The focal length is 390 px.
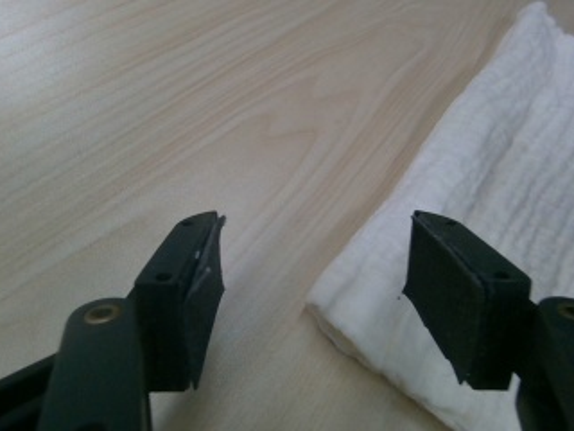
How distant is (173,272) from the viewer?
2.78 inches

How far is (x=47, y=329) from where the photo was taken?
11.8cm

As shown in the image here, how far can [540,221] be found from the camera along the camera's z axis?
0.621ft

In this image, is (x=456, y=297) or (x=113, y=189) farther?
(x=113, y=189)

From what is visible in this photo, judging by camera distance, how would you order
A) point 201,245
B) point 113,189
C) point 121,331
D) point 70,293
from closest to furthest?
point 121,331 < point 201,245 < point 70,293 < point 113,189

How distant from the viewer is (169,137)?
16.4cm

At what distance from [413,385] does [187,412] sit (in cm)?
7.3

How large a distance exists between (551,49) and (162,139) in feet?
0.873

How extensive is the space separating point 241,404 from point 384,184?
11.1cm

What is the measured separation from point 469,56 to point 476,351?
0.233 meters

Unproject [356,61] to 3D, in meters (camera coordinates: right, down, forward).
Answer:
(0.039, -0.086, 0.219)

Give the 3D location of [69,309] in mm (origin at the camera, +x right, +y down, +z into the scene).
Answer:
(-70, 30, 122)

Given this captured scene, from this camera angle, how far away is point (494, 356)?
72 mm

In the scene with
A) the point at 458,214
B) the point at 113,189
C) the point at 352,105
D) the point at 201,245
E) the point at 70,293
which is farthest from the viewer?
the point at 352,105

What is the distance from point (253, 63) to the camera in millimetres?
199

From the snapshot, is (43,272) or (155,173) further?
(155,173)

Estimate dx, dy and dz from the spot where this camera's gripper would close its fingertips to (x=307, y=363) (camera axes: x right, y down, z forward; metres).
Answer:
(0.000, 0.042, 0.018)

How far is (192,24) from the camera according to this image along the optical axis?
0.204 m

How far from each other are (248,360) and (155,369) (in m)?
0.061

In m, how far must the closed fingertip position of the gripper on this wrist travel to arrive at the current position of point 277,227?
0.042

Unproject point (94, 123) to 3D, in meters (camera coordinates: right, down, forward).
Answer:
(-0.080, -0.038, 0.159)

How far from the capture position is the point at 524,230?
0.184m

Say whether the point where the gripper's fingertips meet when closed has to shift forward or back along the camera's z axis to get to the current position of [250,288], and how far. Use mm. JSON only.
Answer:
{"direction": "forward", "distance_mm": 26}

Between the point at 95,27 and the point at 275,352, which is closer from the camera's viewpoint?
the point at 275,352

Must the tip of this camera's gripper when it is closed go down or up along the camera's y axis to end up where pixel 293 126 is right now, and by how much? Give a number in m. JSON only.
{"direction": "up", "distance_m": 0.049}

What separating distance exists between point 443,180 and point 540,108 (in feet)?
0.375

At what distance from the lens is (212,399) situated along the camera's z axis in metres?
0.119
